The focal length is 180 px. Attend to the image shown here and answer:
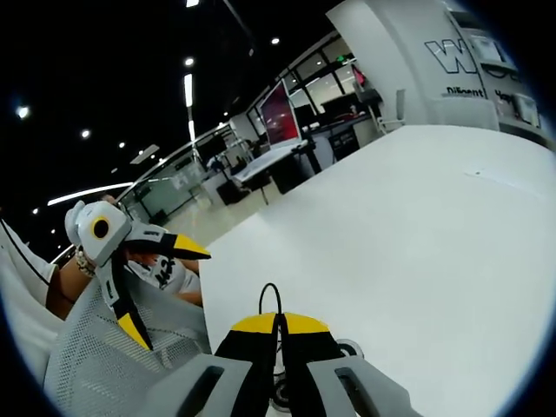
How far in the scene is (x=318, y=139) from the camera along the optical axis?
5.479 feet

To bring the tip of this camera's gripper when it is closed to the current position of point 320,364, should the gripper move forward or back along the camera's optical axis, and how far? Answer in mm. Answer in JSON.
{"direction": "back", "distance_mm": 75}

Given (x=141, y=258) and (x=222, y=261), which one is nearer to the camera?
(x=141, y=258)

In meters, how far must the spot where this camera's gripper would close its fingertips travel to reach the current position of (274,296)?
0.127

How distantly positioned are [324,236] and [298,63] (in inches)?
154.17

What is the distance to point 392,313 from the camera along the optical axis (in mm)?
147

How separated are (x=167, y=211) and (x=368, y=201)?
5010 mm

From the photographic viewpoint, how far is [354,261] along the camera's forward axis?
0.765 feet

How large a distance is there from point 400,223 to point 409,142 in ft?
1.638

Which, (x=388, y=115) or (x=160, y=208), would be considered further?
(x=160, y=208)

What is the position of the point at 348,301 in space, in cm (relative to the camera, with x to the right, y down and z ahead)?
(7.8, 9.2, 18.6)

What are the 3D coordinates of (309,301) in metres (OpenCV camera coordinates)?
(0.036, 0.100, 0.212)

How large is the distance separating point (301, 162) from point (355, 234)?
1.698 meters

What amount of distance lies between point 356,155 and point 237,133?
4.513 meters

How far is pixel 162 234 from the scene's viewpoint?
199 millimetres

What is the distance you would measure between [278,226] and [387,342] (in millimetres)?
323

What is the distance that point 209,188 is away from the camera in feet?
10.550

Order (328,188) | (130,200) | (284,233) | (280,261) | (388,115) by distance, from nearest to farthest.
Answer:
(280,261) < (284,233) < (328,188) < (388,115) < (130,200)

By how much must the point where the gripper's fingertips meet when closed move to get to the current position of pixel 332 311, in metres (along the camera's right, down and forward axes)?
(0.055, 0.041, 0.061)

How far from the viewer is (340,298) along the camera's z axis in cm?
19.5

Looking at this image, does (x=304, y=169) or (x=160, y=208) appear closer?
(x=304, y=169)

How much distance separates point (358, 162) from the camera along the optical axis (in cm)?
54.1

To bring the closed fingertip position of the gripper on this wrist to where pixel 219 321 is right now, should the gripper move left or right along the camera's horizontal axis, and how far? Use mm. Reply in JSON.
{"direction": "left", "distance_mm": 97}

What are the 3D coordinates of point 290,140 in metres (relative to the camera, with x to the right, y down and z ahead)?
(0.036, -0.288, 0.608)

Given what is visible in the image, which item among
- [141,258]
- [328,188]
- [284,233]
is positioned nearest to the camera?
[141,258]

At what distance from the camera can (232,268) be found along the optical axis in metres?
0.347

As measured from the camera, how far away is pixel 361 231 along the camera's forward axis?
0.903ft
